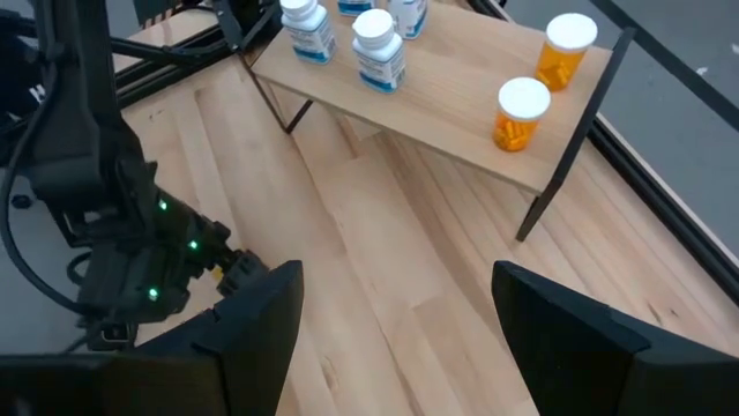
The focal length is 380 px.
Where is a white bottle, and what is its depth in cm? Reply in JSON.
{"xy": [378, 42], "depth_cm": 37.7}
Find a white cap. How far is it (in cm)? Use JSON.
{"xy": [524, 97], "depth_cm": 33.7}
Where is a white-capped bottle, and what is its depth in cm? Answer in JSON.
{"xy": [411, 22], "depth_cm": 44.4}
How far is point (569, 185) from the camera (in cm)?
51.9
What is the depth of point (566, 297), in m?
0.079
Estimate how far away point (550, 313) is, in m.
0.078
